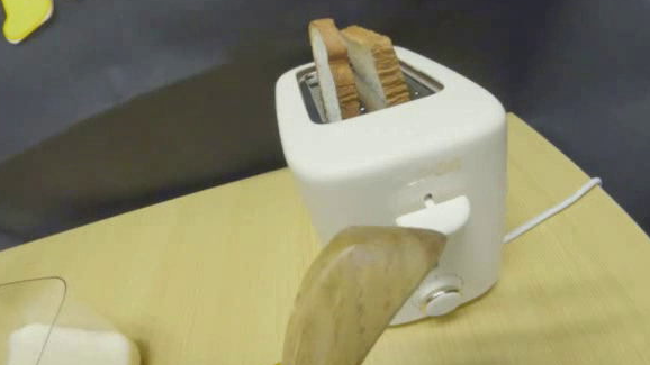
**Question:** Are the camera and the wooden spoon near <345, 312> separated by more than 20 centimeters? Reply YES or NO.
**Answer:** NO.

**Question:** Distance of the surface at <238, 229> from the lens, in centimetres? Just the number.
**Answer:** 39.7

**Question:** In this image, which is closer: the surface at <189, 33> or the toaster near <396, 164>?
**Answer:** toaster near <396, 164>

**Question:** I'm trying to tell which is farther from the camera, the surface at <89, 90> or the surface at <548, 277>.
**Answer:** surface at <89, 90>

